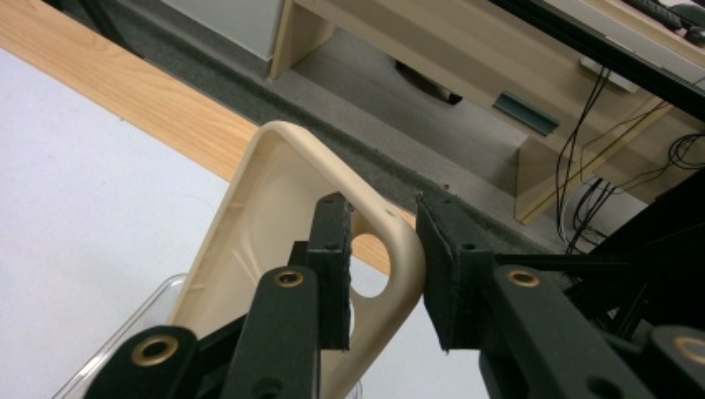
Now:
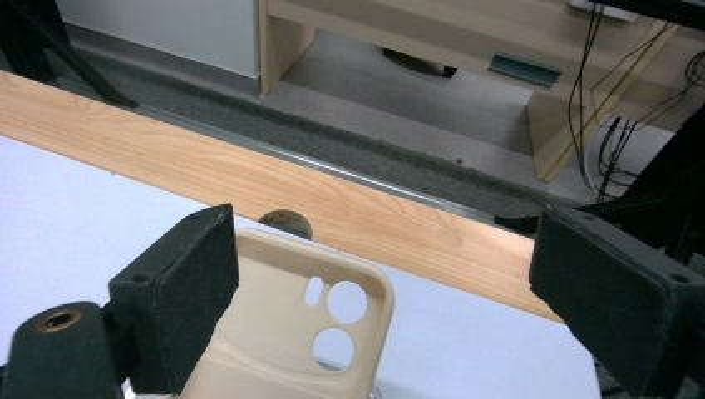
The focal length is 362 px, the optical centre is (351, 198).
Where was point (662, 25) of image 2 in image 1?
[658, 103]
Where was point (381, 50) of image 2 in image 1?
[394, 63]
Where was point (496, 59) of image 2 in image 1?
[502, 97]
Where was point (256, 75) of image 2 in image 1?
[268, 58]
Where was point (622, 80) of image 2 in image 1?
[612, 145]
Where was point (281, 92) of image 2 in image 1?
[289, 80]
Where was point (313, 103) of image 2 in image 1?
[317, 99]
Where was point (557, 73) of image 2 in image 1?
[555, 125]
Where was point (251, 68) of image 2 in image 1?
[265, 50]
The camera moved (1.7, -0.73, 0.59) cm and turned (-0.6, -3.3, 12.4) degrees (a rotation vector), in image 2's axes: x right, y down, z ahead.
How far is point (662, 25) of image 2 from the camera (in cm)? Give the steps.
Same point in image 1: (658, 103)
Lens distortion: small
With the camera's turn undone = (658, 103) rotated by (0.6, 3.3, -12.4) degrees = (667, 24)
Disparity in x = 667 - 662 = 5 px, too small to triangulate
Depth: about 95.4 cm
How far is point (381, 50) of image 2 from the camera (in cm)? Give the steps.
Same point in image 1: (394, 63)
Lens distortion: small
With the camera's turn undone = (394, 63) rotated by (0.6, 3.3, -12.4) degrees = (385, 49)
Disparity in x = 385 - 381 = 4 px, too small to triangulate
Depth: about 194.9 cm
